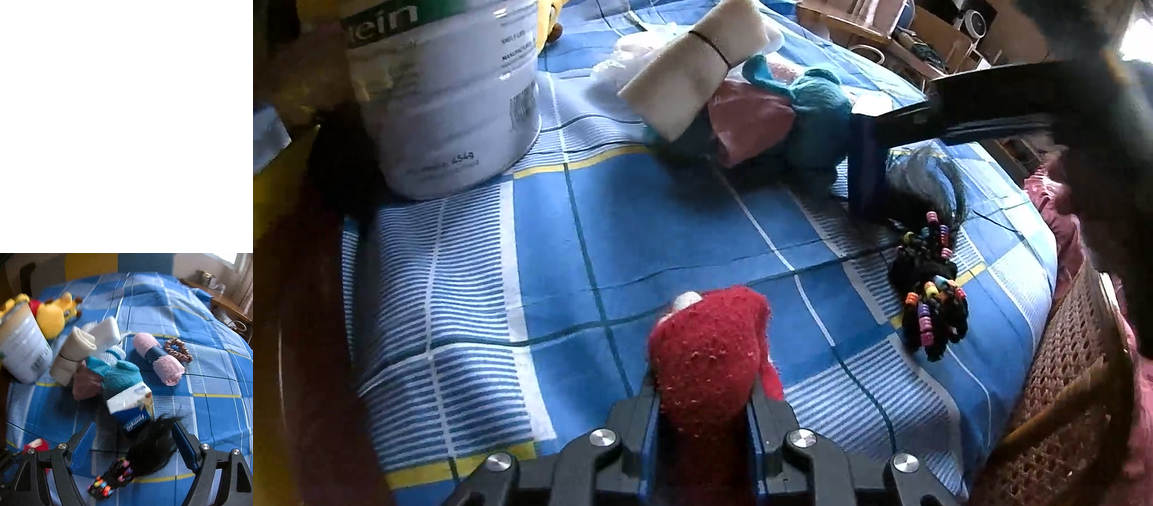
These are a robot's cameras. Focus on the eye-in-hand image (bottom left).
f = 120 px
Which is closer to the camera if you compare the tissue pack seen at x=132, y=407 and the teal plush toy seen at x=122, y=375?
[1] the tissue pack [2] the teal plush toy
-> 1
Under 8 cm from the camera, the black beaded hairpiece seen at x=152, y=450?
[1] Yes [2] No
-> 2
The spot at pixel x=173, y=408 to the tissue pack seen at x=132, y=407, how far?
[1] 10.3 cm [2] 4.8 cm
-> 1
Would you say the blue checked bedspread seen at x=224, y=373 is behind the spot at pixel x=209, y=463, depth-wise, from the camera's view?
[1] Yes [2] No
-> 1
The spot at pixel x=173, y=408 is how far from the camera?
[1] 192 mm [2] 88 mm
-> 1
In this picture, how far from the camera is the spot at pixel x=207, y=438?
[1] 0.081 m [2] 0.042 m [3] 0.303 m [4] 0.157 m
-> 4
